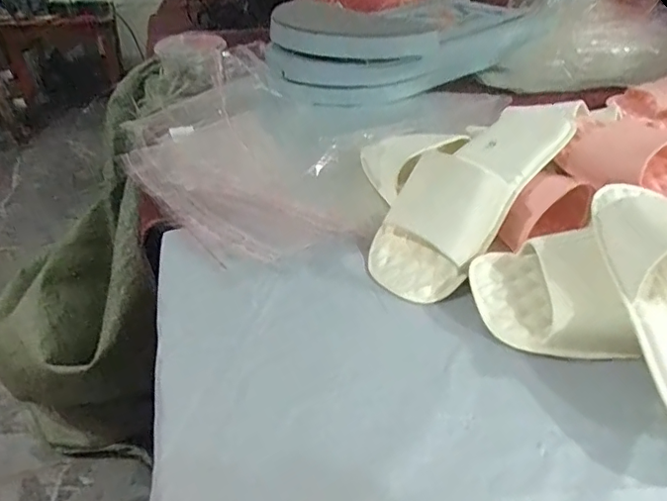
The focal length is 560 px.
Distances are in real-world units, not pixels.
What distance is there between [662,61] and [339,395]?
83.5cm

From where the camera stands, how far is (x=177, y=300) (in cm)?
53.5

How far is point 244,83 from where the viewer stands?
93.8cm

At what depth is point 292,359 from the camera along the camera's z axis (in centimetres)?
44.5

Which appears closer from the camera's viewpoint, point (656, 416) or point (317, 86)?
point (656, 416)

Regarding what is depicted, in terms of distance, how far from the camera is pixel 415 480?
358 mm

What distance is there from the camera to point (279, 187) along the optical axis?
62.6 centimetres

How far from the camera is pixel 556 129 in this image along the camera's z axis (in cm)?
57.7

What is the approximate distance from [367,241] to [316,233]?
0.178ft

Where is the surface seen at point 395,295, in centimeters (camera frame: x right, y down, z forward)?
(5.7, 4.2, 51.8)

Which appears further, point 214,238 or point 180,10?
point 180,10

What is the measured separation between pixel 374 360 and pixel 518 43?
760 mm

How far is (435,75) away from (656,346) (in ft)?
2.072

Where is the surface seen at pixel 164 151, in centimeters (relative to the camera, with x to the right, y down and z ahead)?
(-21.5, -12.5, 71.5)

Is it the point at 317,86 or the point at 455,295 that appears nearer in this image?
the point at 455,295

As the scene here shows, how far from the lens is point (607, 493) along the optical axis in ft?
1.168

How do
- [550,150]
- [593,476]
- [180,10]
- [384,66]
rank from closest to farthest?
[593,476]
[550,150]
[384,66]
[180,10]

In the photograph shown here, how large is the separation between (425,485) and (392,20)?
932 millimetres

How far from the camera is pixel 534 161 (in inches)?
21.93

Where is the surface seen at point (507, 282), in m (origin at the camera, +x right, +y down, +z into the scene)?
(0.152, 0.028, 0.490)

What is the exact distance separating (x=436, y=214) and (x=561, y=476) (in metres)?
0.254

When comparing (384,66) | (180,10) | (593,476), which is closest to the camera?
(593,476)

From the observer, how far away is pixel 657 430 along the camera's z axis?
0.391 metres
